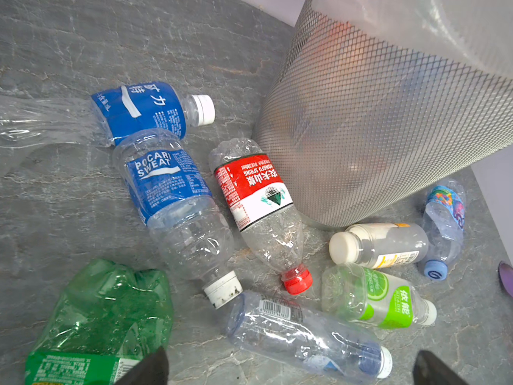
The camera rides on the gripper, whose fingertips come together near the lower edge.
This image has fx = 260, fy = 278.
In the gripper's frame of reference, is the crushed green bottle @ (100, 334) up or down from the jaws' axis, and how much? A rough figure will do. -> Down: 7cm
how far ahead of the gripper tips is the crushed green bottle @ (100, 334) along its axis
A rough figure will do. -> 8cm
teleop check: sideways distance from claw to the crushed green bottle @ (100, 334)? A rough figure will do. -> Left: 13cm
